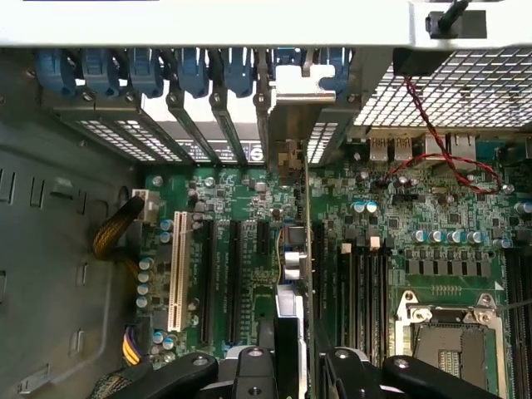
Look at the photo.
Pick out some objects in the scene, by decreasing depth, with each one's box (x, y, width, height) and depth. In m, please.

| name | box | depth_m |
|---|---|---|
| black expansion slot | [256, 220, 15, 35] | 0.249 |
| black expansion slot | [225, 220, 17, 125] | 0.249 |
| black expansion slot | [311, 221, 14, 97] | 0.245 |
| black expansion slot | [199, 220, 18, 124] | 0.245 |
| black memory slot | [376, 250, 13, 114] | 0.240 |
| black memory slot | [362, 249, 15, 113] | 0.239 |
| black memory slot | [335, 247, 16, 100] | 0.239 |
| black memory slot | [346, 246, 17, 102] | 0.239 |
| black expansion slot | [337, 245, 52, 122] | 0.239 |
| green motherboard | [138, 160, 392, 238] | 0.238 |
| black expansion slot | [505, 249, 27, 150] | 0.237 |
| white expansion slot | [168, 212, 23, 120] | 0.232 |
| black cable bundle | [92, 196, 53, 63] | 0.186 |
| blue plastic clip | [36, 49, 40, 47] | 0.139 |
| blue plastic clip | [82, 48, 38, 49] | 0.138 |
| blue plastic clip | [272, 47, 35, 31] | 0.138 |
| blue plastic clip | [129, 48, 35, 50] | 0.138 |
| blue plastic clip | [222, 47, 32, 51] | 0.137 |
| blue plastic clip | [175, 47, 34, 51] | 0.136 |
| blue plastic clip | [320, 47, 31, 47] | 0.132 |

